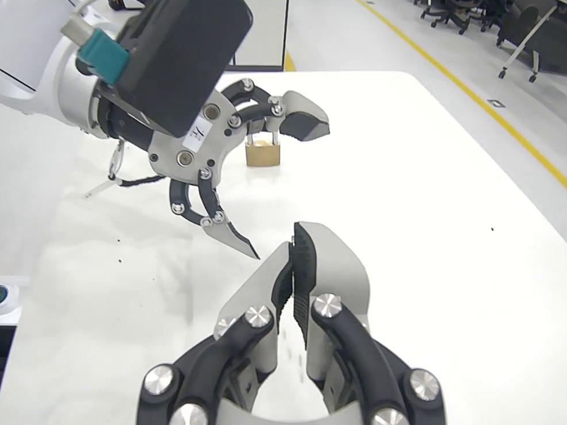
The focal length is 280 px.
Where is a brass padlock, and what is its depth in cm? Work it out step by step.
Location: (261, 153)
Edge pixels: (245, 149), (279, 149)
Apparent span = 279 − 245 = 34 px
Actual span ≈ 4.3 cm
Distance from the camera = focal length × actual span / apparent span = 280 × 4.3 / 34 = 35.4 cm
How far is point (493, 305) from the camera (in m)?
0.263
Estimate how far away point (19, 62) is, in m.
0.154
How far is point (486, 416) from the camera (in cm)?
20.6
